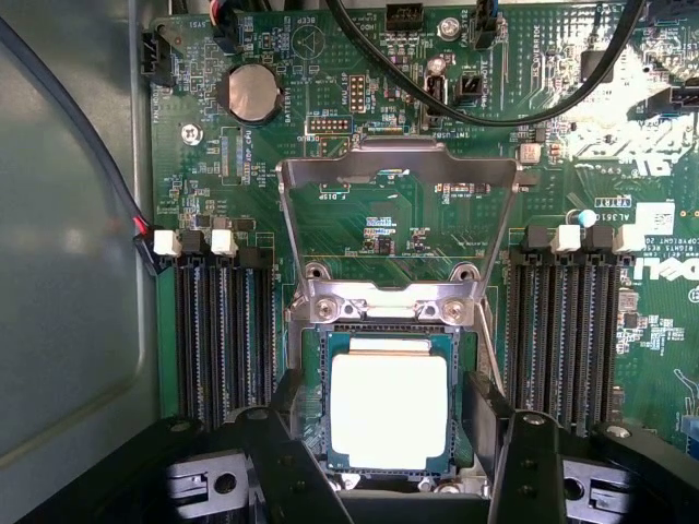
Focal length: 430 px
Prompt: What's the distance to the cpu near (388, 411) from the camera position, in centimetres? Answer in a sentence.
Response: The cpu near (388, 411) sits 15.7 cm from the camera.

Prompt: What's the distance to the motherboard socket near (326, 377) from the camera position, in centimetres? Answer in a sentence.
Response: The distance from the camera to the motherboard socket near (326, 377) comes out to 16.2 cm.

Prompt: Give me the direct distance from the cpu near (388, 411) to the surface at (454, 451). Give it in centimetres. Answer in a sentence.
Response: The distance separating the cpu near (388, 411) and the surface at (454, 451) is roughly 3.0 cm.

Prompt: please estimate depth for the surface at (164, 289)
Give it in centimetres. Answer in a sentence.
Response: The distance from the camera to the surface at (164, 289) is 16.5 cm.

Prompt: How far is the surface at (454, 451) from where the picture was taken, in centimetres? Answer in a sentence.
Response: Seen from the camera, the surface at (454, 451) lies at a depth of 16.0 cm.

Prompt: is the surface at (655, 333) further away than 10 cm from cam
Response: Yep

